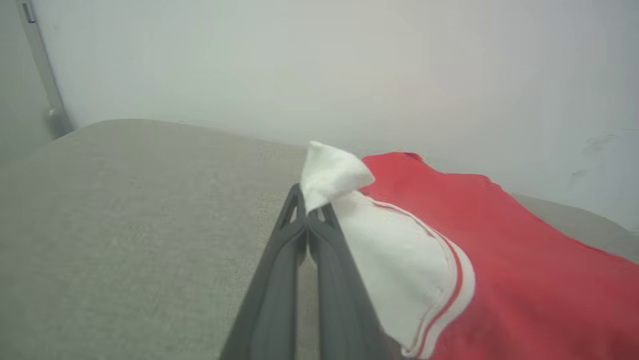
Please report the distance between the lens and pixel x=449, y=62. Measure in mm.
Approximately 504 mm
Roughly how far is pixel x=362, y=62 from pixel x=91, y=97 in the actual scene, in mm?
Approximately 654 mm
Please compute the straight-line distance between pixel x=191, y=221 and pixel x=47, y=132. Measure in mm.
Approximately 605 mm
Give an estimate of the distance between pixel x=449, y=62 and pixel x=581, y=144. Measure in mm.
Approximately 430 mm
